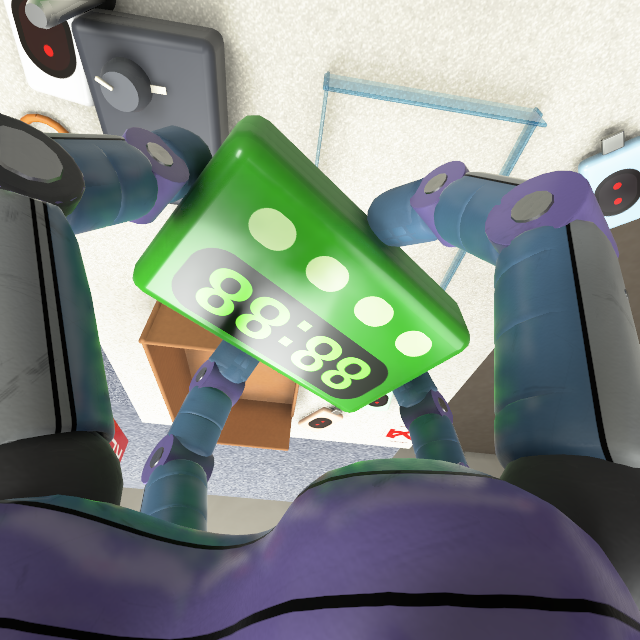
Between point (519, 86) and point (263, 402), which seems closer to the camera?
point (519, 86)

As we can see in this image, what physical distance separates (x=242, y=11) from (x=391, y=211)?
0.250 metres

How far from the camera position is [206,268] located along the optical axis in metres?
0.137

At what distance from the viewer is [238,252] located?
0.432 feet

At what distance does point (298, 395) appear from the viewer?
705 millimetres

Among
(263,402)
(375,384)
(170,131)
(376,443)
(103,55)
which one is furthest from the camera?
(376,443)

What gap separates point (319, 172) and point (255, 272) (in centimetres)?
4.3

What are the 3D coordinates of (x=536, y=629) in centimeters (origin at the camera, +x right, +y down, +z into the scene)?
(1.4, 2.0, 2.4)

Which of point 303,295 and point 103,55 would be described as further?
point 103,55

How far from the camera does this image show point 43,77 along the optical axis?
0.298 meters

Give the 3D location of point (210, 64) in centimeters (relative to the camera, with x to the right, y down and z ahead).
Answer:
(-8.0, -18.6, 26.9)

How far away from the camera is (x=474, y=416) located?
2.328 m

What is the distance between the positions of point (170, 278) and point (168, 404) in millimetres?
475

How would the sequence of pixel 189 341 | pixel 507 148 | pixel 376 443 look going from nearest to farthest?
pixel 507 148, pixel 189 341, pixel 376 443

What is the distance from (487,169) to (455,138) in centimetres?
4.7

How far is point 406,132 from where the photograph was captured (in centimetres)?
33.1

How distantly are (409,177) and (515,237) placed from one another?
0.311m

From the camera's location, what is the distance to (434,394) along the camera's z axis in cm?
18.8

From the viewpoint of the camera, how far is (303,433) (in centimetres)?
83.7

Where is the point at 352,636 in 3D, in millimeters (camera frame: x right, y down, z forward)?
(2, 21, 24)

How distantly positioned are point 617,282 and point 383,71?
0.300 meters

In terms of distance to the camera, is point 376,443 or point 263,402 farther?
point 376,443

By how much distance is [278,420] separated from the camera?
27.82 inches
